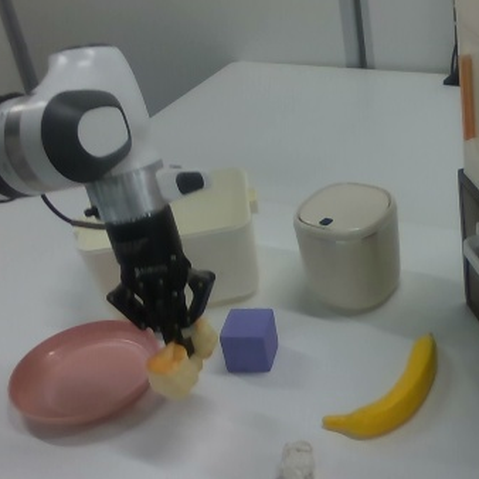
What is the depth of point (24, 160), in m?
0.810
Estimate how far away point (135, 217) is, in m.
0.927
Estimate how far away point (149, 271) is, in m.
0.967
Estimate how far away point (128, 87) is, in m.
0.897
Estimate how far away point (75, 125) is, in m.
0.807
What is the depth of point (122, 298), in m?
0.987
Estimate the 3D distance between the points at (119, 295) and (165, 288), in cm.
6.7
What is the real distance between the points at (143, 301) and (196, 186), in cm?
14.4
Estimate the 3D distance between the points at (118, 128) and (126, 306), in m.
0.230
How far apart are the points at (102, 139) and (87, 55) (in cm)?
9.7
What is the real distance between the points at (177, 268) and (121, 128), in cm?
17.5
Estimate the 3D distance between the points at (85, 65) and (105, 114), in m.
0.063
